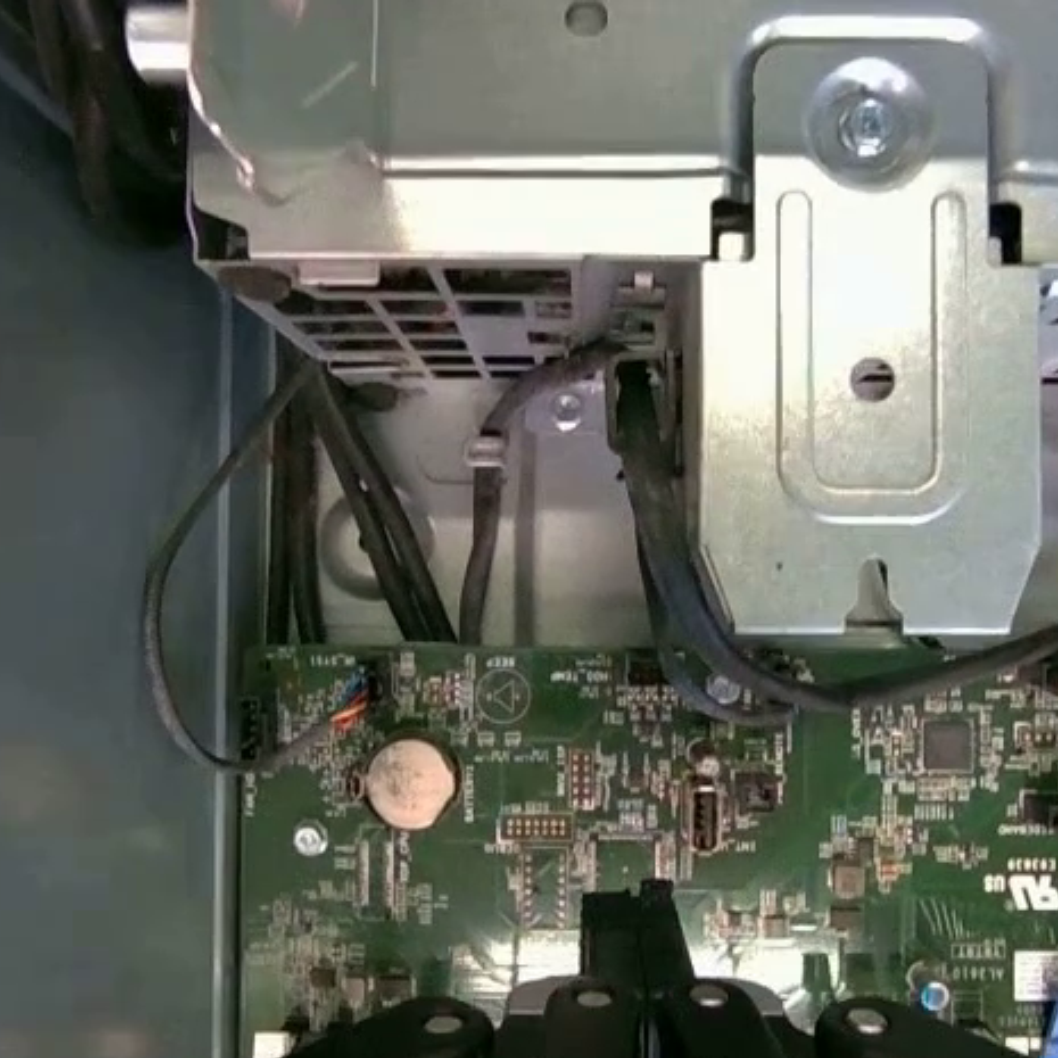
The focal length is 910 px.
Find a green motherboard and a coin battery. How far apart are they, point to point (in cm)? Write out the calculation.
Green motherboard: pixel (540, 751), depth: about 20.7 cm
Coin battery: pixel (403, 781), depth: about 20.1 cm
Difference across the image: about 3.1 cm
Depth difference = 20.7 - 20.1 = 0.6 cm
Total distance = sqrt(difference across the image^2 + depth difference^2) = sqrt(3.1^2 + 0.6^2) = 3.2 cm
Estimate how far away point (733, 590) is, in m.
0.126
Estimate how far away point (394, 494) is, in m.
0.216
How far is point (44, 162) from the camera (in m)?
0.135
